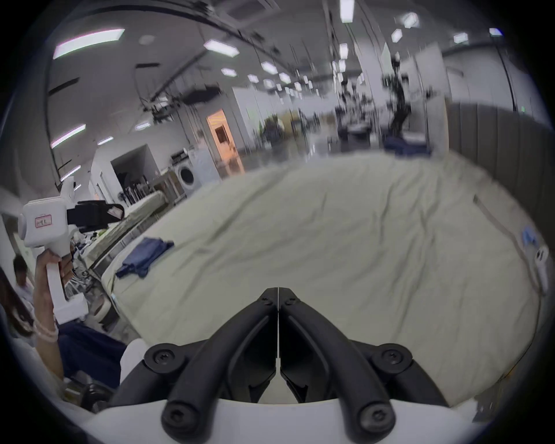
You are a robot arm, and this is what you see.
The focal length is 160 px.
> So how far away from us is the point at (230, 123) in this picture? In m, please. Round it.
About 6.29 m from the camera.
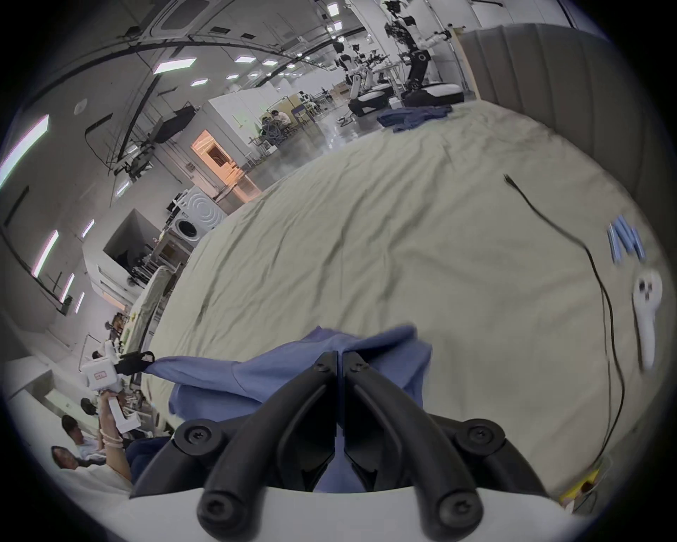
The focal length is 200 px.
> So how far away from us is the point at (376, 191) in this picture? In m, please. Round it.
About 0.43 m from the camera.
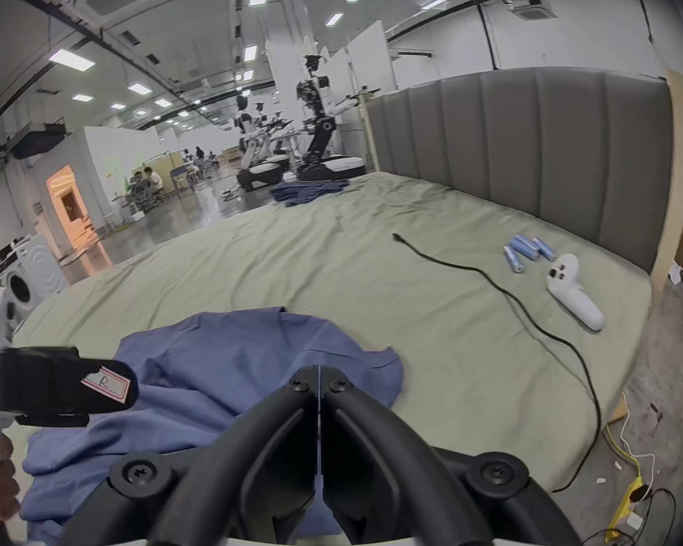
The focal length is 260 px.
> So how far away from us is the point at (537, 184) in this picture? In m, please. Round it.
About 0.46 m from the camera.
